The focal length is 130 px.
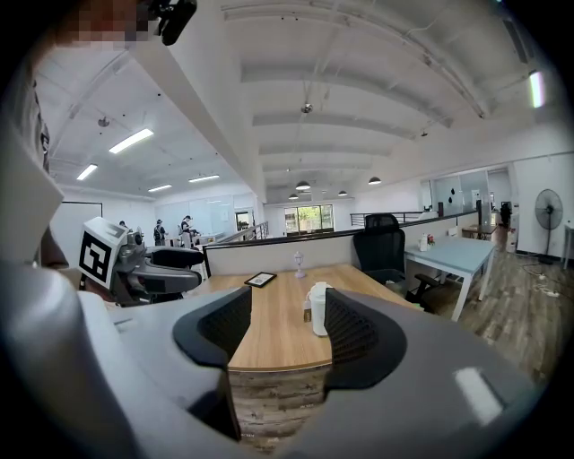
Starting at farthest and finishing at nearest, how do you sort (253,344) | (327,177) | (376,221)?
(327,177), (376,221), (253,344)

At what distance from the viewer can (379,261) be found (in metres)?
1.019

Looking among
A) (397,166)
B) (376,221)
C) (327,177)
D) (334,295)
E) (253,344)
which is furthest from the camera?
(327,177)

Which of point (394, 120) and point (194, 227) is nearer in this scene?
point (394, 120)

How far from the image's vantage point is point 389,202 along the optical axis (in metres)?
4.854

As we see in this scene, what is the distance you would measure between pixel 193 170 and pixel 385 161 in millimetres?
7855

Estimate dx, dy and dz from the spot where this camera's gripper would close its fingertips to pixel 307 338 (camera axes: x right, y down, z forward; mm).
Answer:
(85, 372, 305)

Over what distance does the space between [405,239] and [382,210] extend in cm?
505.6

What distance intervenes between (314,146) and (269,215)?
3458 millimetres

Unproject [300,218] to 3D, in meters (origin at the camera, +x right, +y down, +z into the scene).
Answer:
(0.676, -0.279, 6.165)

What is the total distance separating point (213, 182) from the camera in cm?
510.1

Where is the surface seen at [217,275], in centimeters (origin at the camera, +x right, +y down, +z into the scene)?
(-58.8, 44.1, 104.5)

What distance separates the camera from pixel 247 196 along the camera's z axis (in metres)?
5.540

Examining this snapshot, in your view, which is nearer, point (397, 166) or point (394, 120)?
point (394, 120)

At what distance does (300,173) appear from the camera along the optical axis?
6.009m

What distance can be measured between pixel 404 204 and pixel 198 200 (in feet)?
27.163

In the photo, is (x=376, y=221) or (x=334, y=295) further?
(x=376, y=221)

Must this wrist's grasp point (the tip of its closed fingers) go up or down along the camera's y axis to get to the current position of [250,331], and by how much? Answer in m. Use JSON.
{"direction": "down", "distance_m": 0.387}

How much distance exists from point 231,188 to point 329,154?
409.9 centimetres

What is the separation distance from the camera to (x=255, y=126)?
2.999 meters

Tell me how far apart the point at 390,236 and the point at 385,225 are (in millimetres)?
112

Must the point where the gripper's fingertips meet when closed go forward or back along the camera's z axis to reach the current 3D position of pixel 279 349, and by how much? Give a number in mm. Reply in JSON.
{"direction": "forward", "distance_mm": 265}

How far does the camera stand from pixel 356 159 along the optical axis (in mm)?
5086

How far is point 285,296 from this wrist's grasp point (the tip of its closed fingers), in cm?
71.2

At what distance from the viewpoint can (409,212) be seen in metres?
4.011

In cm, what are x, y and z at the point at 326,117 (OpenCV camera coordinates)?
(105.8, -282.9, 296.8)

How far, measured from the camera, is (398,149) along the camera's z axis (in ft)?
13.063
